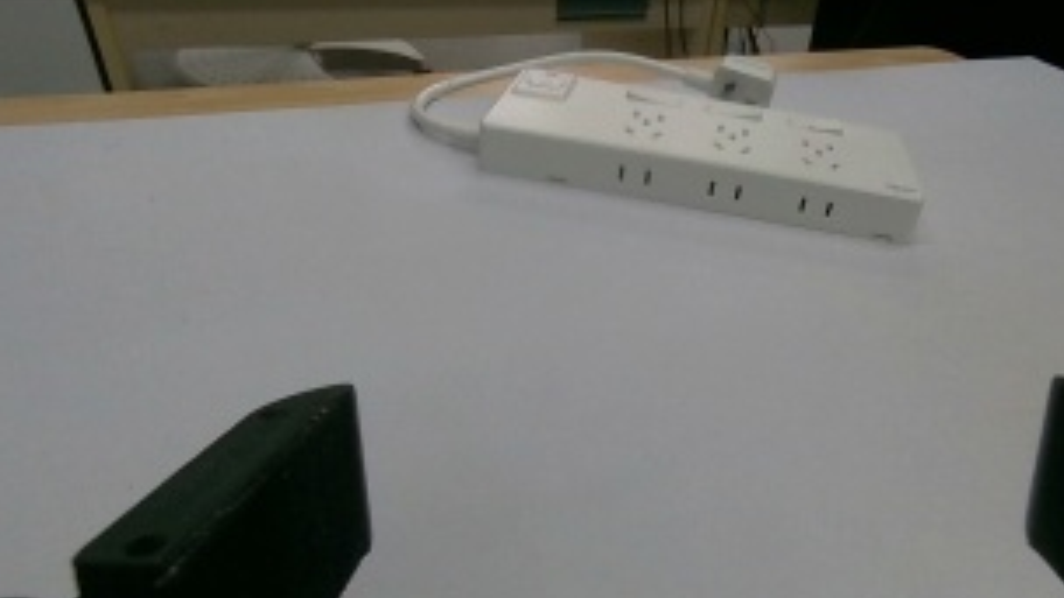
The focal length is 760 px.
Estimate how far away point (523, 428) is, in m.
0.24
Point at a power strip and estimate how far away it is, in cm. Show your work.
Location: (638, 141)
Endpoints: (489, 115), (917, 190)
Size in the image = √((917 − 489)² + (190 − 115)²) = 435 px
Physical size ≈ 20.8 cm
Distance = focal length × physical size ÷ size in the image = 760 × 20.8 ÷ 435 = 36.3 cm
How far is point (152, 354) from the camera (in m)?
0.25
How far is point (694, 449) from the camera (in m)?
0.24
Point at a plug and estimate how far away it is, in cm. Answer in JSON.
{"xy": [743, 75], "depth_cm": 43.8}
